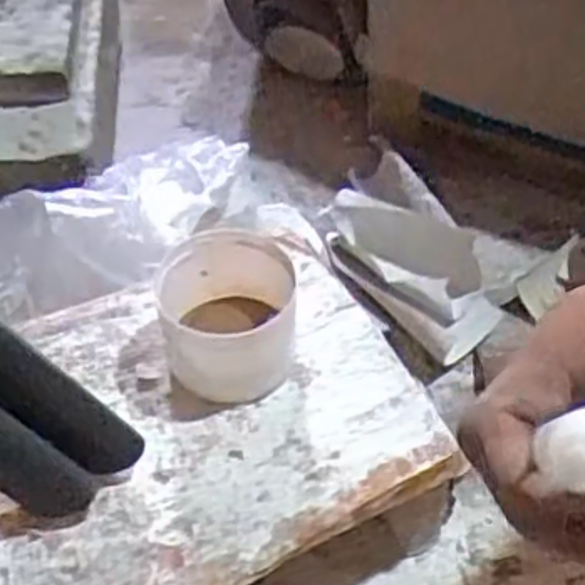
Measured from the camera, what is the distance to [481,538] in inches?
20.47

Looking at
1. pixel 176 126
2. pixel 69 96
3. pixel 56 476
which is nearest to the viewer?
pixel 56 476

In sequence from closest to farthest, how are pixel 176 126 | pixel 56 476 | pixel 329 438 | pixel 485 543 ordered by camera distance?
pixel 56 476, pixel 329 438, pixel 485 543, pixel 176 126

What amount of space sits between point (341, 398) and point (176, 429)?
0.262ft

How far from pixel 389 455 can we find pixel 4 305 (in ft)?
0.800

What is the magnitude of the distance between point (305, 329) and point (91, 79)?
0.286 meters

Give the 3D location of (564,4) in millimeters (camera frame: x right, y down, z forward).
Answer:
(159, -168, 571)

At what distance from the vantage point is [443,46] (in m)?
0.640

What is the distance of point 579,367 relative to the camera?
0.804 feet

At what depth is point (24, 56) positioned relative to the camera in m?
0.656

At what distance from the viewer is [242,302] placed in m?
0.509

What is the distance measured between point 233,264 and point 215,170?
0.452ft

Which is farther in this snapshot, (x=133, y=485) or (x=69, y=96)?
(x=69, y=96)

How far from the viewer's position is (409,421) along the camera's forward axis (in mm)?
463

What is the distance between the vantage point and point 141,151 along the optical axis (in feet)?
2.250

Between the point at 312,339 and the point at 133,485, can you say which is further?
the point at 312,339

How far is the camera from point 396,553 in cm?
50.5

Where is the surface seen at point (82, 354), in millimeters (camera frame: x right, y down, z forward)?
(-103, 31, 493)

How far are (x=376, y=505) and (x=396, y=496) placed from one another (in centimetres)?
1.0

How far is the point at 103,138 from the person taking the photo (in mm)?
665

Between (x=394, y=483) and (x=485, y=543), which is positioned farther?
(x=485, y=543)

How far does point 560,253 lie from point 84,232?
291 millimetres

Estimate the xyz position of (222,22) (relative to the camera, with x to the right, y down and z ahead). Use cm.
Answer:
(-5.5, -21.6, 80.6)
